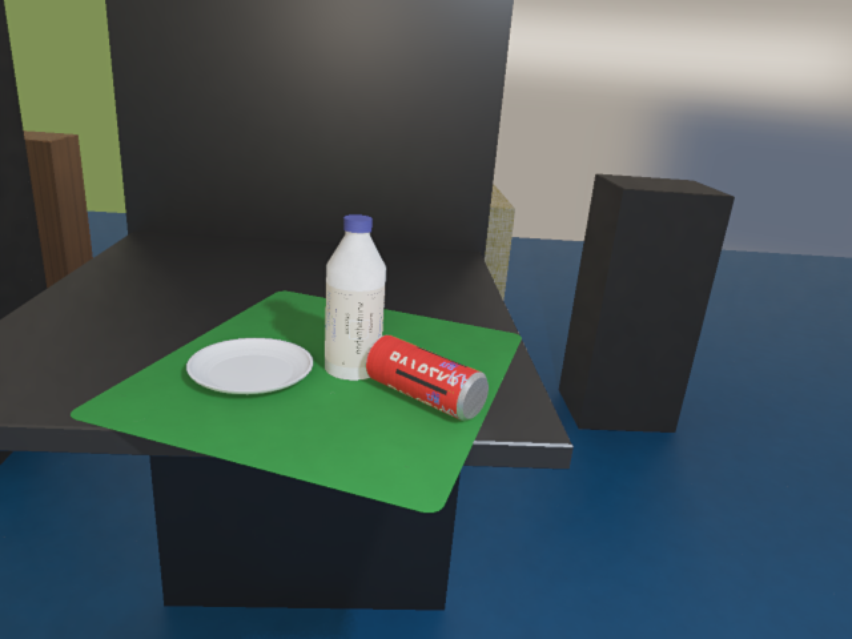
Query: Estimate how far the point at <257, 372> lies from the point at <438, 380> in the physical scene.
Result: 215 millimeters
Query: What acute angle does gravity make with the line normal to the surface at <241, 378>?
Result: 0 degrees
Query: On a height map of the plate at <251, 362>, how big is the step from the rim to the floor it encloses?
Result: 12 millimeters
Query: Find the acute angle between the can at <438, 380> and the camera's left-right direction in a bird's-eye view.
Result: 39 degrees
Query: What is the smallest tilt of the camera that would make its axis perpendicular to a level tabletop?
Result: 68 degrees
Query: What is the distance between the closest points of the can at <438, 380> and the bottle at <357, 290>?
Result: 5 millimeters
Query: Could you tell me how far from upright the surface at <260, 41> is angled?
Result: 0 degrees
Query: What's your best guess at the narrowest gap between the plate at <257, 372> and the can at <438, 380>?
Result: 61 millimeters
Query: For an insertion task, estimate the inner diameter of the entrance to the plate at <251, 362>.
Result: 129 millimeters
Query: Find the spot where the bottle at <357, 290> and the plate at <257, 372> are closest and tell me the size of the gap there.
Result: 15 millimeters
